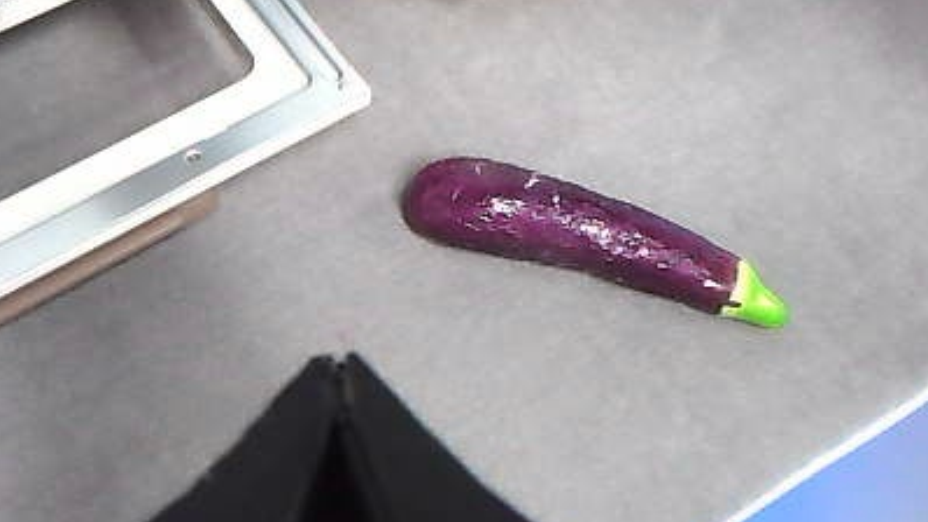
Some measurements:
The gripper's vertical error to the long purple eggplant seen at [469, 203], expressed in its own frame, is 104 mm down.
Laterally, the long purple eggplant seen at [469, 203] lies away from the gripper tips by 59 mm to the right.
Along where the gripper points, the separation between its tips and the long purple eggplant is 327 mm.
